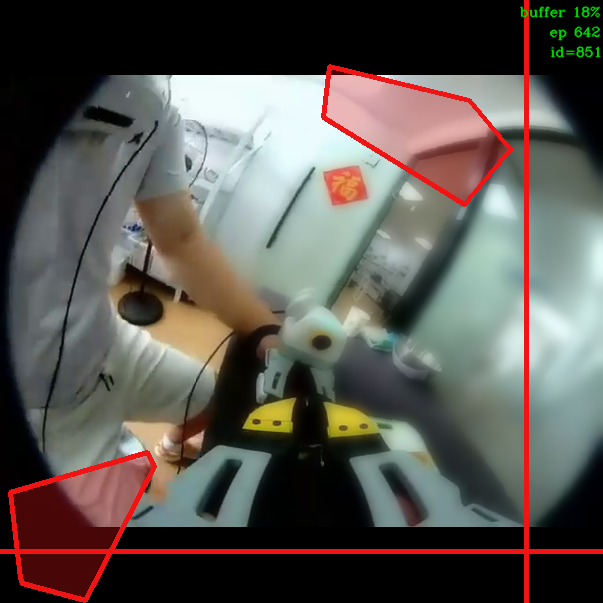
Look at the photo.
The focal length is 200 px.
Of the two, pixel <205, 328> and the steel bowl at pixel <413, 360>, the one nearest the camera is the steel bowl at pixel <413, 360>.
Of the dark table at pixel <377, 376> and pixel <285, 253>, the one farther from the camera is pixel <285, 253>.
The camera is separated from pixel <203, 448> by 15 cm.
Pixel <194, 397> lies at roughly 35 cm from the camera.
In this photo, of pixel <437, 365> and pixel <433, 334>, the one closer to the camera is pixel <437, 365>.
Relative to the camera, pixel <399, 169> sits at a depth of 142 cm.
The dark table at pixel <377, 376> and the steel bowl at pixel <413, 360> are 14 cm apart.
